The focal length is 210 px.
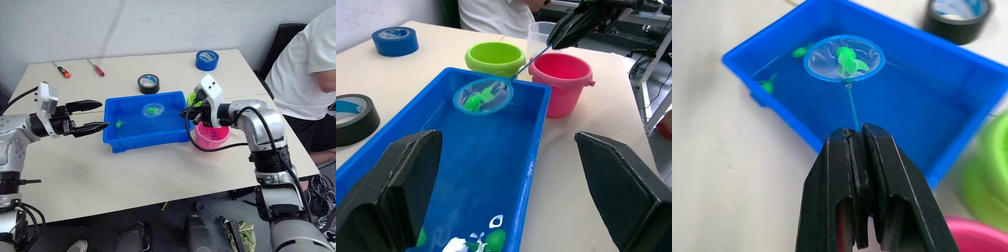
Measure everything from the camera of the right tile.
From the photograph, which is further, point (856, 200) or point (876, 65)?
point (876, 65)

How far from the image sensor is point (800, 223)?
0.05 meters

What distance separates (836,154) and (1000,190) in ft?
0.49

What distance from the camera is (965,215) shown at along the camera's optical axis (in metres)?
0.20

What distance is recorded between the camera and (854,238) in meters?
0.06

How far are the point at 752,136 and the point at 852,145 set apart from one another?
237 millimetres

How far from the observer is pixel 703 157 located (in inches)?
10.87

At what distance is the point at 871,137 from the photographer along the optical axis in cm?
7.4

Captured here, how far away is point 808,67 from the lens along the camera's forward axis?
0.674 feet

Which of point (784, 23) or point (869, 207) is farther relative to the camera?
point (784, 23)

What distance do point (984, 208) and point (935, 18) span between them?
0.822 feet

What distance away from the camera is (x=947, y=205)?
0.21m

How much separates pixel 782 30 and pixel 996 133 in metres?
0.29

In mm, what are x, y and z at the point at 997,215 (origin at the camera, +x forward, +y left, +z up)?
(169, -131, -76)

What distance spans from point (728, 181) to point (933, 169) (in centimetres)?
23.4

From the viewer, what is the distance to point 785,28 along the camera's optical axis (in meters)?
0.30

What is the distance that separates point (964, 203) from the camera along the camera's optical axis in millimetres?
204

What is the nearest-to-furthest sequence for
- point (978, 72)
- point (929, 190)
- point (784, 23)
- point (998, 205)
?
1. point (929, 190)
2. point (998, 205)
3. point (978, 72)
4. point (784, 23)

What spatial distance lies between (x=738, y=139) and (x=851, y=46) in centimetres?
19.6

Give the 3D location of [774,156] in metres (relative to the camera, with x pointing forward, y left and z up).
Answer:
(0.257, 0.081, -0.040)

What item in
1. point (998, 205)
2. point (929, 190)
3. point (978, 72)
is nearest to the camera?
point (929, 190)

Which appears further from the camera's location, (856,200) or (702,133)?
(702,133)

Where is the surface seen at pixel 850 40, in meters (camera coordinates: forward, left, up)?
(0.206, -0.011, 0.085)
